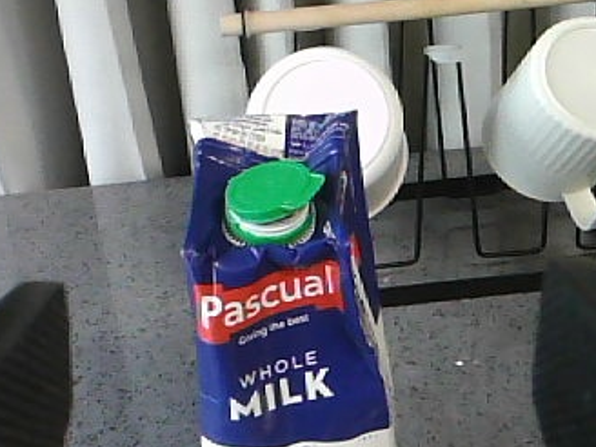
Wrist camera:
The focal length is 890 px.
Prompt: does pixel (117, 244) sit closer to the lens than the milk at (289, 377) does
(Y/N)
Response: N

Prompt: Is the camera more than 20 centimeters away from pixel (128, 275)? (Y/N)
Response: Y

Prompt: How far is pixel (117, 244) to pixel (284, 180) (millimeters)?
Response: 366 millimeters

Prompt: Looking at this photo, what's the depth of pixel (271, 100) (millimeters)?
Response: 475 millimeters

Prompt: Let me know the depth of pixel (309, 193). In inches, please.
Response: 11.5 inches

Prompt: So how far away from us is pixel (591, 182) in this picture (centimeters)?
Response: 51.1 centimeters

